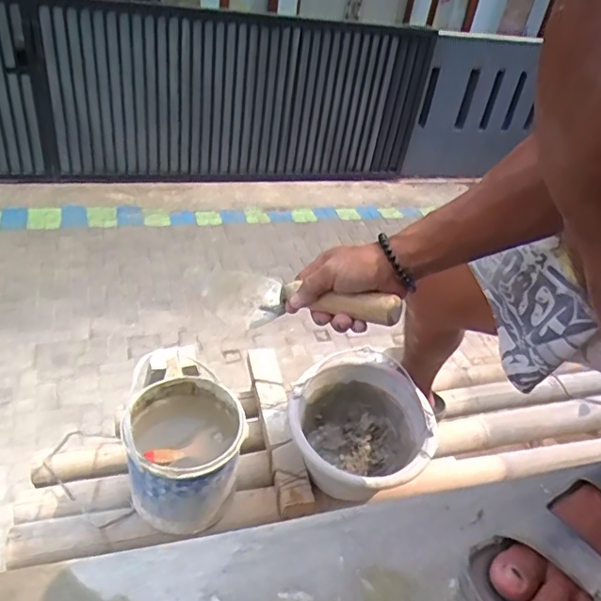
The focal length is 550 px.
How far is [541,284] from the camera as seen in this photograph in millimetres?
527

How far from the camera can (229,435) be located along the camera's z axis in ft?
2.84

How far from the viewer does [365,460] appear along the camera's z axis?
3.198 feet

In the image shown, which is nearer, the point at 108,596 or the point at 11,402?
the point at 108,596

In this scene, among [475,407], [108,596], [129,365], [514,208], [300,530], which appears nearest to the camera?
[108,596]

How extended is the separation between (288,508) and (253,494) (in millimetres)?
95

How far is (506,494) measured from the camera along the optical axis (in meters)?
0.43

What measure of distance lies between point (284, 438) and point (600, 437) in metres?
0.64

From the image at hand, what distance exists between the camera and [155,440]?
0.88 m

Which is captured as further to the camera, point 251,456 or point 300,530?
point 251,456

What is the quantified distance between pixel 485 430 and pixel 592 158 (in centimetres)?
101.8

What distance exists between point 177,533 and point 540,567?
2.105 feet

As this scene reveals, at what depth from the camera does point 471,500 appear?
42.7 centimetres

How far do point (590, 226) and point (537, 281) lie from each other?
36.2cm

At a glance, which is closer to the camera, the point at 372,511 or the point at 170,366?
the point at 372,511

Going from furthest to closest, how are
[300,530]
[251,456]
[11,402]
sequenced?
[11,402]
[251,456]
[300,530]

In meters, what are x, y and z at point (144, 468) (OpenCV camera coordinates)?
(-0.217, 0.234, 0.767)

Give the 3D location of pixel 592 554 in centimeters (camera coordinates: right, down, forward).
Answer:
(18.9, 16.4, 35.6)

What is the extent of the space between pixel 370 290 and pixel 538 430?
2.483 ft

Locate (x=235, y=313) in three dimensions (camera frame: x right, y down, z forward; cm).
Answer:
(-7.4, 1.4, 62.6)

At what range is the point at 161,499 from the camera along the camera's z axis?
0.80 meters

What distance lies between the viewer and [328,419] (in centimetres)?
102.1

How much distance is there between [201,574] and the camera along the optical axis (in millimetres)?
354
